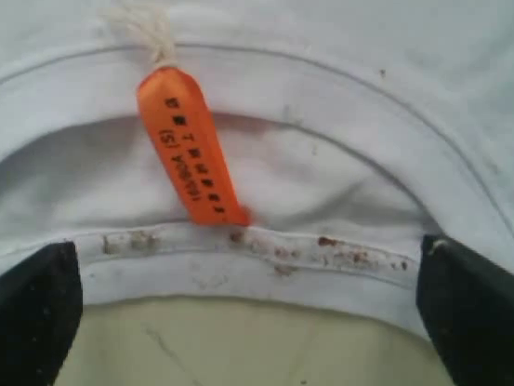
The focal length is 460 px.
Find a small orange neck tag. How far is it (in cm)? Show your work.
Pixel: (184, 147)
Opposite edges: (163, 164), (217, 140)
Size in the image = √((217 − 163)² + (164 − 140)²) = 59 px
Real size ≈ 1.6 cm
Depth = focal length × real size ÷ size in the image = 460 × 1.6 ÷ 59 = 12.5 cm
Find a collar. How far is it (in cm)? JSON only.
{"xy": [254, 269], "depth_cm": 14.7}
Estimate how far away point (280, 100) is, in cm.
12.9
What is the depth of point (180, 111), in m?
0.114
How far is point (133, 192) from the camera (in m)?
0.141
